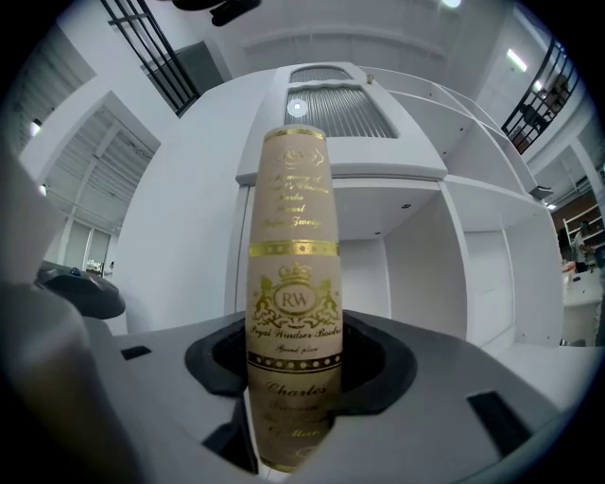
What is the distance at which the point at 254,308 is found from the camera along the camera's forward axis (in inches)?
2.80

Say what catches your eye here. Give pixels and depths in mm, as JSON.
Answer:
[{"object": "book", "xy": [291, 283], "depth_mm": 68}]

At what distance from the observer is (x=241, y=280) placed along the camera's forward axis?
14.7cm

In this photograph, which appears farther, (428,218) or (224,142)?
(224,142)

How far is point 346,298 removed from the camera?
0.336 meters

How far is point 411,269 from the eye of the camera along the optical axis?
0.235 m

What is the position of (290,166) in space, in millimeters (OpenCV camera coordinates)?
(-7, -47, 85)

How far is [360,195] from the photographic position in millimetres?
179

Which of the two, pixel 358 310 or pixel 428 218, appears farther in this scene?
pixel 358 310

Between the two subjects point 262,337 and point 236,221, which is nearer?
point 262,337

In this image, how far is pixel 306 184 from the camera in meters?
0.083

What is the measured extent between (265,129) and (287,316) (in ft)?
0.855

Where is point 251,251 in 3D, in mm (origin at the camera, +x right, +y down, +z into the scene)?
(-29, 7, 82)

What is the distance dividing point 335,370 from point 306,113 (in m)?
0.338

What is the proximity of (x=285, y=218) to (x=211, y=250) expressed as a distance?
0.456 metres

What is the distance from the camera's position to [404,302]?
0.833ft

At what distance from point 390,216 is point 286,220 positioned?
0.787 feet

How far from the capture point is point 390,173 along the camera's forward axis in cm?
15.7
